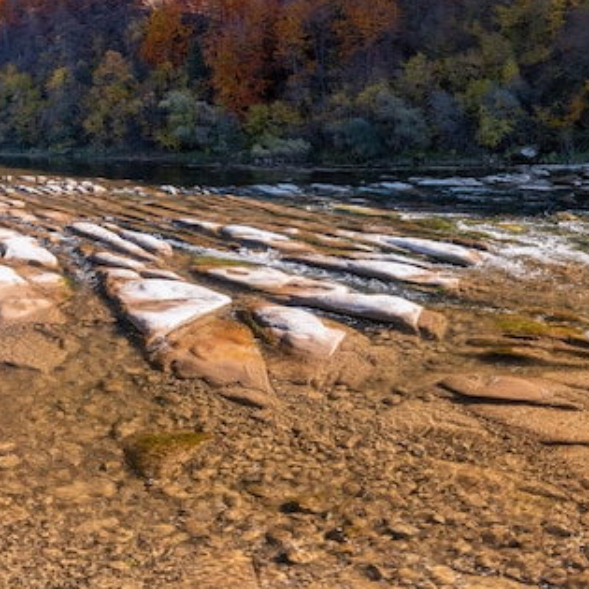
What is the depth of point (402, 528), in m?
4.273
